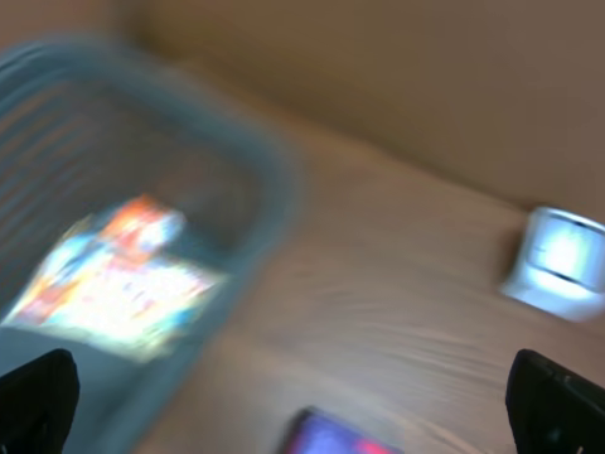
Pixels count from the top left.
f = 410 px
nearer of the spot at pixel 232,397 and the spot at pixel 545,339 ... spot at pixel 232,397
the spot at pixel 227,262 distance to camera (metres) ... 0.539
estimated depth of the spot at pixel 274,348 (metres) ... 0.540
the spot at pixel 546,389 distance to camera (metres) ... 0.081
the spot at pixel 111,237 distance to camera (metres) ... 0.522
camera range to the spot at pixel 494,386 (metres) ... 0.555
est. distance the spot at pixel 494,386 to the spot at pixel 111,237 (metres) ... 0.545
